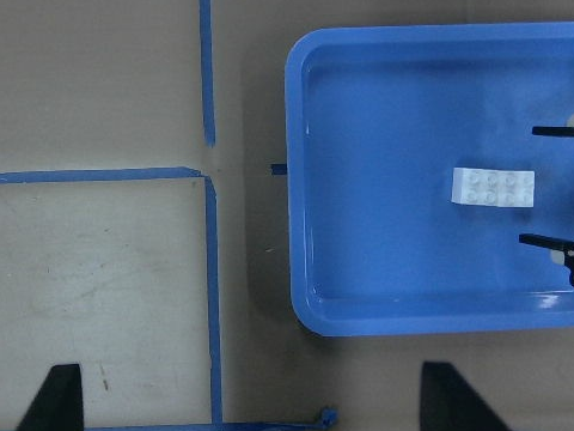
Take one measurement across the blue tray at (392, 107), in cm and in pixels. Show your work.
Real size ≈ 26.2 cm
Edge pixels: (437, 27), (445, 331)
Size in pixels = √((445 − 437)² + (331 − 27)²) = 304 px
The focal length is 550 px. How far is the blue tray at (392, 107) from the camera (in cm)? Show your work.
Depth = focal length × real size / size in pixels = 550 × 26.2 / 304 = 47.4 cm
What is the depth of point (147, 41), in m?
0.502
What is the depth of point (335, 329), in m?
0.481
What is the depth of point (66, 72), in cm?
50.3
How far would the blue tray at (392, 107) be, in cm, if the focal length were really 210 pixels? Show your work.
Depth = focal length × real size / size in pixels = 210 × 26.2 / 304 = 18.1 cm
